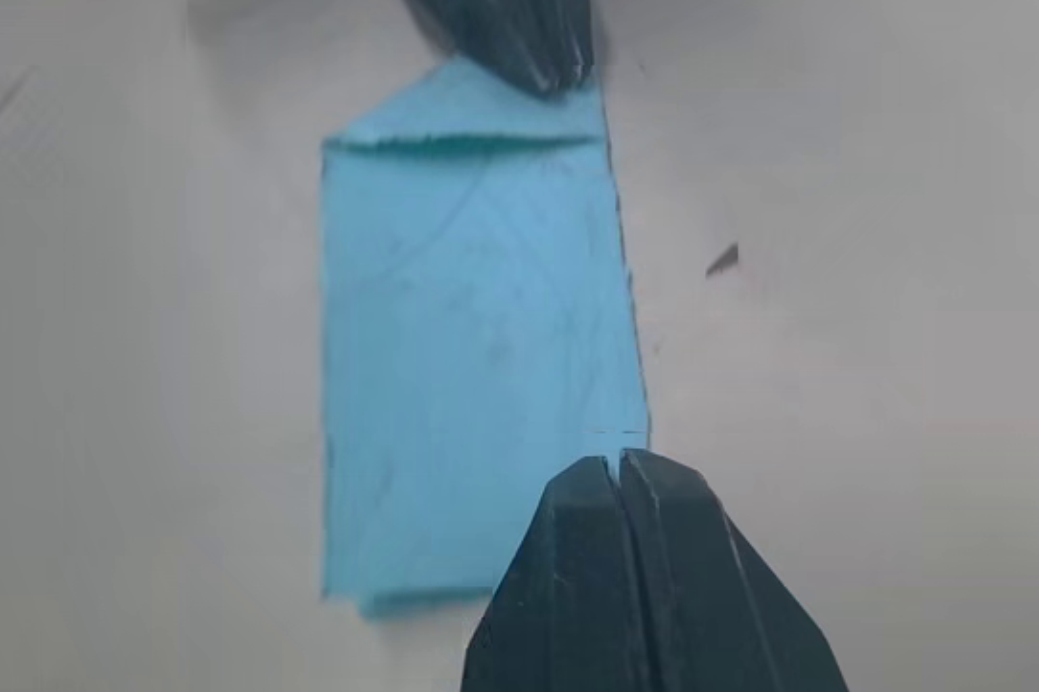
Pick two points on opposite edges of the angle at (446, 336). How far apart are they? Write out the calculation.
Actual size ≈ 5.3 cm
Edge pixels: (320, 338), (634, 335)
Size in pixels = √((634 − 320)² + (338 − 335)²) = 314 px
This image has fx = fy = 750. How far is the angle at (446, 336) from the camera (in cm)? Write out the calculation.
Depth = focal length × actual size / size in pixels = 750 × 5.3 / 314 = 12.7 cm
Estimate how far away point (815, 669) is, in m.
0.063
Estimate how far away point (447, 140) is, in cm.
14.0
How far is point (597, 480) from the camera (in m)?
0.083
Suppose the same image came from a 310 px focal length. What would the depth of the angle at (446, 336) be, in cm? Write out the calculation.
Depth = focal length × actual size / size in pixels = 310 × 5.3 / 314 = 5.2 cm
